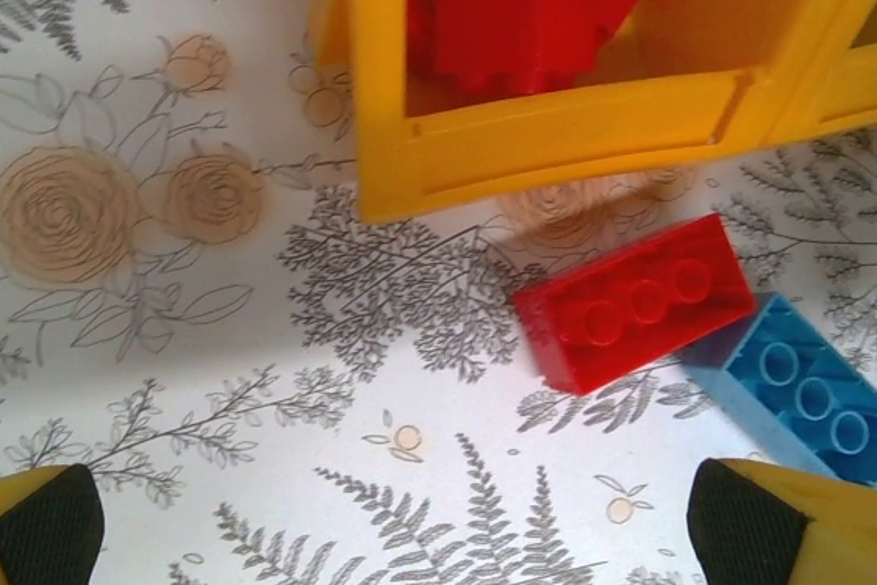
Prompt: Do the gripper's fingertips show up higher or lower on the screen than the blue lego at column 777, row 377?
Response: Lower.

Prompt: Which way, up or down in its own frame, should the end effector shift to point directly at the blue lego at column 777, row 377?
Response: Down.

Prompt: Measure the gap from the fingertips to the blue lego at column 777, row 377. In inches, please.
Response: Around 5.8 inches.

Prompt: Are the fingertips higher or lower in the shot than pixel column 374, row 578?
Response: Higher.

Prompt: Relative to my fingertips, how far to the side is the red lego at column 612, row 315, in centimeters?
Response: 6.4 centimeters right.

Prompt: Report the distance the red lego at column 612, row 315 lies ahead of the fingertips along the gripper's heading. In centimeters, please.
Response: Around 8.1 centimeters.

